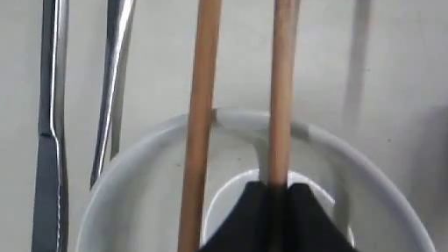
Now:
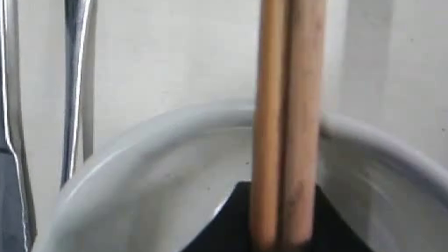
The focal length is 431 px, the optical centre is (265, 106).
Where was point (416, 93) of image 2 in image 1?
[370, 112]
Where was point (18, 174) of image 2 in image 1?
[58, 155]
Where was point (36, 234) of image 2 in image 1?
[68, 204]
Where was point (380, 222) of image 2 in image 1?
[337, 208]
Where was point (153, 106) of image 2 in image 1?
[170, 108]
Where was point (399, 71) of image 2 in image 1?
[358, 94]
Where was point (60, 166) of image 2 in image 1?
[91, 151]
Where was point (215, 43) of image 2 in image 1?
[221, 63]
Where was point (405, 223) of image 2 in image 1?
[356, 210]
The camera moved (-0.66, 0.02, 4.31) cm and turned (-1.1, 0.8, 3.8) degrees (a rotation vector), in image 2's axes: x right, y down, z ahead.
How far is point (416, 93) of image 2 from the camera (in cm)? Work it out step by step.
Match in image 1: (370, 112)
Lens distortion: small
Without the rotation = (370, 112) rotated by (1.1, -0.8, -3.8) degrees = (364, 97)
Disparity in x = 364 - 416 = -52 px
Pixels from centre = 364 - 265 = 99 px
Depth = (focal length · move right - pixels from centre · move ahead) / disparity = (431 · (-0.66) - 99 · 4.31) / (-52) = (-284.46 - 426.69) / (-52) = -711.15 / (-52) = 13.7 cm
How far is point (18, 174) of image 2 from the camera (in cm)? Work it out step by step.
Match in image 1: (58, 155)
Lens distortion: small
Without the rotation = (58, 155) rotated by (1.1, -0.8, -3.8) degrees = (54, 161)
Disparity in x = 54 - 18 = 36 px
Pixels from centre = 54 - 265 = -211 px
Depth = (focal length · move right - pixels from centre · move ahead) / disparity = (431 · (-0.66) - (-211) · 4.31) / 36 = (-284.46 - (-909.41)) / 36 = 624.95 / 36 = 17.4 cm
